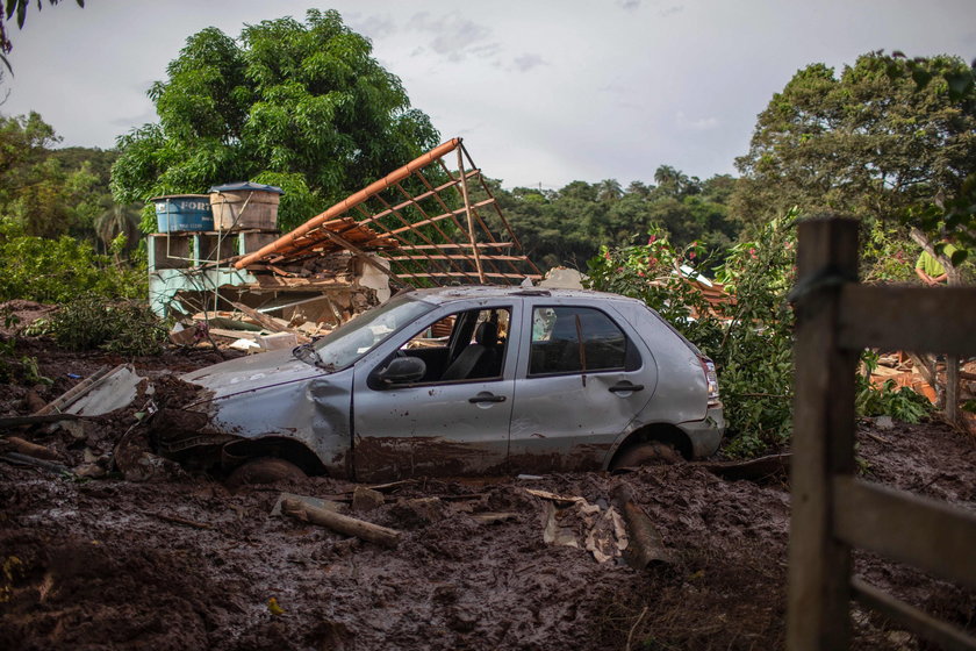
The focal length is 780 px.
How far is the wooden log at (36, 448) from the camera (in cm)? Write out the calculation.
Edge pixels: (6, 440), (61, 458)
True size: about 42.3 cm
Apparent size = sqrt((61 - 6)^2 + (458 - 440)^2) = 58 px
Depth = focal length * true size / apparent size = 780 * 42.3 / 58 = 568.9 cm
